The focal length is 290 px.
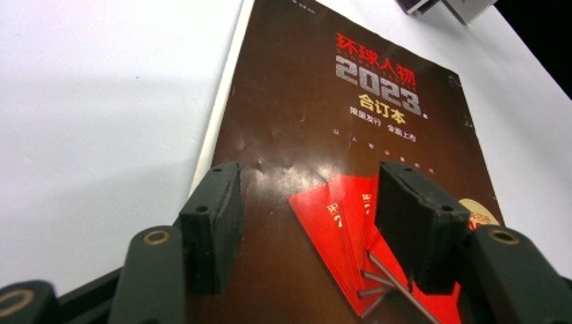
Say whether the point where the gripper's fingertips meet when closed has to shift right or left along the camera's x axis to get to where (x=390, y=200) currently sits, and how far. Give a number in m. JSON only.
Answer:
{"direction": "right", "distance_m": 0.023}

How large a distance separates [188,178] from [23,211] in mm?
56

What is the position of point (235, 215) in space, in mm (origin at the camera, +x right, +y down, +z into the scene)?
(-15, 16, 87)

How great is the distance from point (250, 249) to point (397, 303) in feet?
0.252

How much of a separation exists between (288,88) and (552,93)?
0.459 meters

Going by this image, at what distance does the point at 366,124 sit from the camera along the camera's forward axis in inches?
7.54

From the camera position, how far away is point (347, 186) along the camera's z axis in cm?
16.0

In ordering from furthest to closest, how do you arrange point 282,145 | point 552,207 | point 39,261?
point 552,207
point 282,145
point 39,261

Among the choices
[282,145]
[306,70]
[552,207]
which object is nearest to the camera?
[282,145]

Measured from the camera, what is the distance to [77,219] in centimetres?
10.4

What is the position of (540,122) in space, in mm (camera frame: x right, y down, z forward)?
(300, -47, 343)

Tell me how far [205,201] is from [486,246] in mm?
63

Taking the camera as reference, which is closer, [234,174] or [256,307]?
[234,174]

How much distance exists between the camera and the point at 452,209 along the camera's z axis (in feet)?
0.231

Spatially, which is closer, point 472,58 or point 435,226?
point 435,226

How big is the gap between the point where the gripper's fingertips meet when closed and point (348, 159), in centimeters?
6.3

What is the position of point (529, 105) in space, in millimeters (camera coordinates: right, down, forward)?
(297, -68, 354)

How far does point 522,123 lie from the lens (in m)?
0.317

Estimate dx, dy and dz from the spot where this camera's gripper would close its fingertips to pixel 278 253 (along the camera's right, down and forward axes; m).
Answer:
(-0.013, 0.032, 0.013)

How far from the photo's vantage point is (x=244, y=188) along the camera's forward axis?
0.134 meters

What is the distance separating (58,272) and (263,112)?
0.358ft

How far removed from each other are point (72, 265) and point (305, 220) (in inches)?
3.60

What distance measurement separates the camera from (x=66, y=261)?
97mm

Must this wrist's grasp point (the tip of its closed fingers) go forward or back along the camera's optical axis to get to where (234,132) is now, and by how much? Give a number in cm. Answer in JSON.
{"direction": "forward", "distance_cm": 3.2}

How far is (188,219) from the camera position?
0.219 ft

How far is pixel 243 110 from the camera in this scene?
15.4 cm

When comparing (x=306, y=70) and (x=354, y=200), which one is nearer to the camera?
(x=354, y=200)
